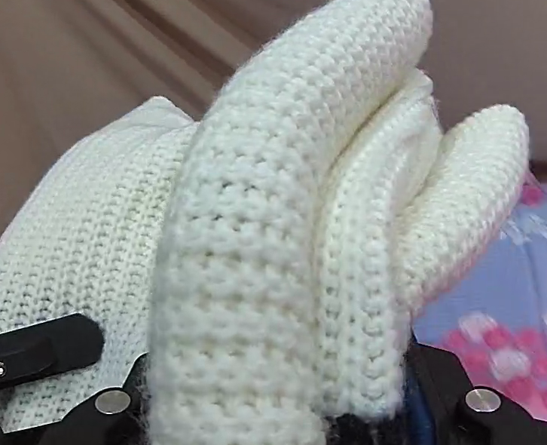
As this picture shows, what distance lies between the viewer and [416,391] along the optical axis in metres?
0.082

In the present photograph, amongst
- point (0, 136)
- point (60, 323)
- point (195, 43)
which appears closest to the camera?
point (60, 323)

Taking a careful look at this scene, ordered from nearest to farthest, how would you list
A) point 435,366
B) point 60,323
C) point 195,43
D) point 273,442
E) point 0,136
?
point 273,442, point 435,366, point 60,323, point 195,43, point 0,136

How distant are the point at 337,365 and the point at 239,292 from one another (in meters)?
0.025

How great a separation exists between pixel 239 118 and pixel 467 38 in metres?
0.511

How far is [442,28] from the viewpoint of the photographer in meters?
0.492

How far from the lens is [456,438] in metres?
0.072

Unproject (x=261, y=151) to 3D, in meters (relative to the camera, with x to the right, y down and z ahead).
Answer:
(-0.002, -0.012, 0.081)

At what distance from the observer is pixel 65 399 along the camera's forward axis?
0.131 metres

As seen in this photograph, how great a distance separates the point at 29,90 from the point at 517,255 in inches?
30.04

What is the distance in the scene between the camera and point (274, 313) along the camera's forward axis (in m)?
0.075

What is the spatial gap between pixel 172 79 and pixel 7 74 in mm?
315

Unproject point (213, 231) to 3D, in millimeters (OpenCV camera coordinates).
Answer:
(-10, 1, 74)

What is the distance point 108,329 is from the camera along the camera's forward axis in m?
0.139

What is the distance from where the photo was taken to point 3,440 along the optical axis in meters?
0.067

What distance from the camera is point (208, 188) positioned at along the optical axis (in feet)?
0.254

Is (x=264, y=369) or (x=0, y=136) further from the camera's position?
(x=0, y=136)

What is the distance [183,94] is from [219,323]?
24.03 inches

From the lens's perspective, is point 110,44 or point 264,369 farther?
point 110,44

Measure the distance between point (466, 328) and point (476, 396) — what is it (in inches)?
16.02

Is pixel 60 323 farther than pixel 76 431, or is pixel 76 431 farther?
pixel 60 323

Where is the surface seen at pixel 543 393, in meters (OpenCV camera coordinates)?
(0.226, 0.149, 0.329)

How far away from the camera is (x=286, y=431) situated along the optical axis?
0.228ft
